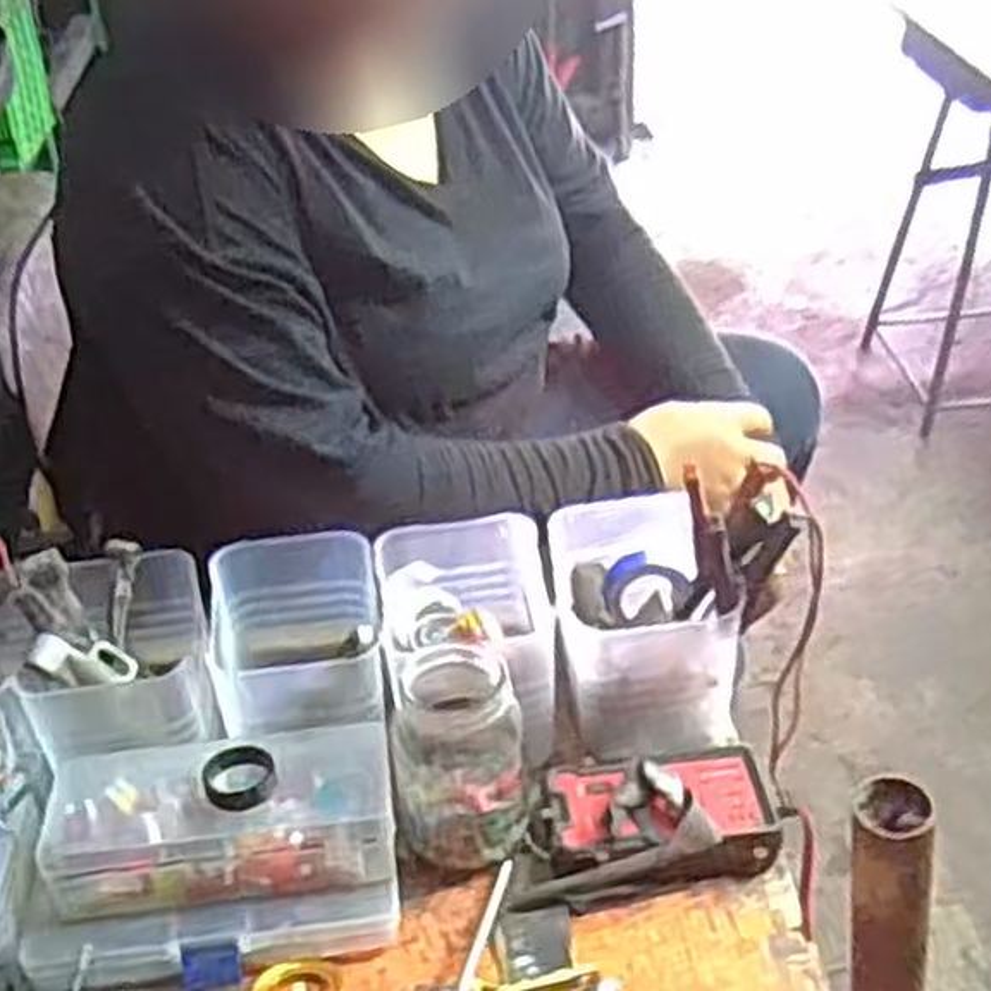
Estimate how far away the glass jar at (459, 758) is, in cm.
62.4
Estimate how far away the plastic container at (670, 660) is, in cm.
69.3
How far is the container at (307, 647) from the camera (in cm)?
67.9
